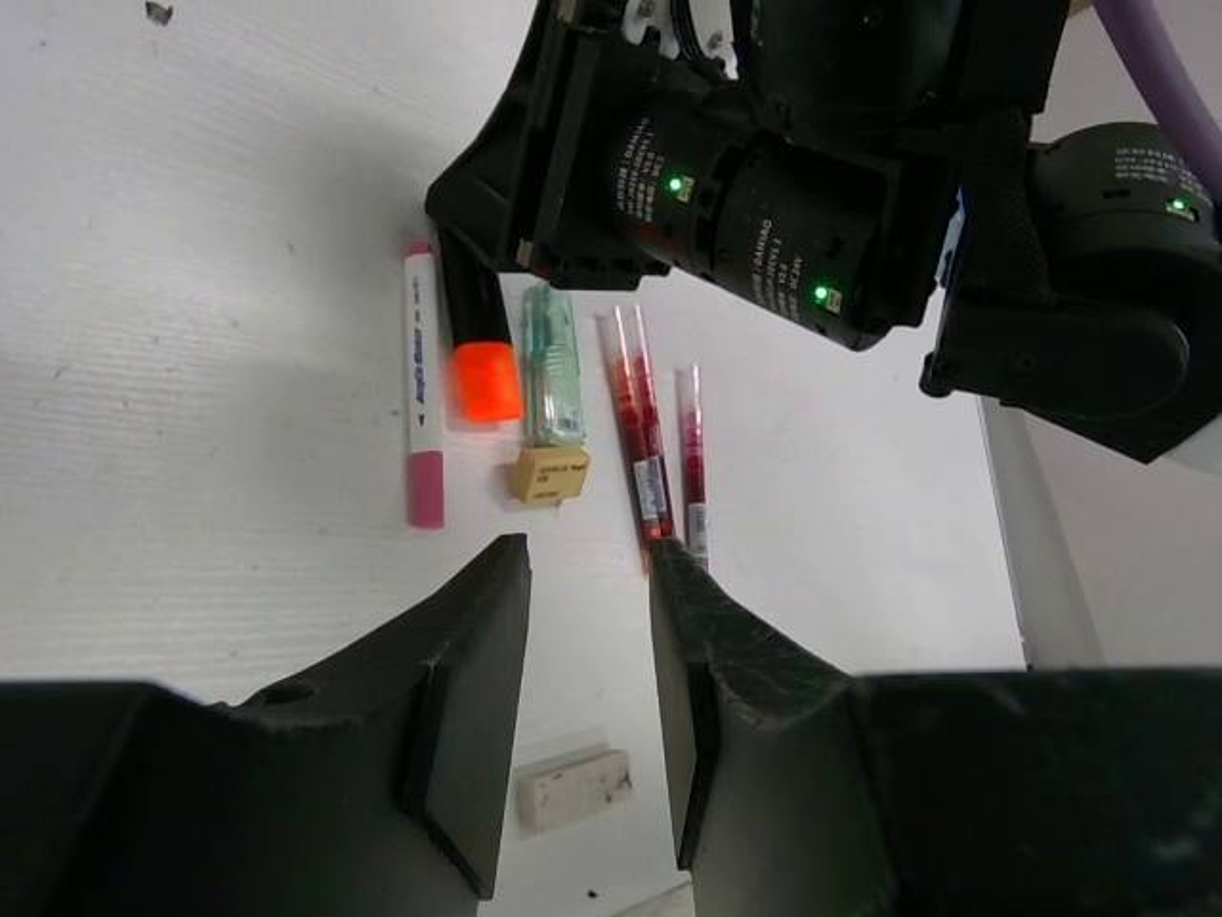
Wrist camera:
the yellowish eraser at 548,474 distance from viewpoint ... 326 millimeters
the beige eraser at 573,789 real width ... 27 millimeters
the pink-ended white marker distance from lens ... 301 millimeters
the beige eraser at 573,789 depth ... 312 millimeters
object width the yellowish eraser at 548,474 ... 35 millimeters
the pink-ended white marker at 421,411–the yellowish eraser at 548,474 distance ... 61 millimeters
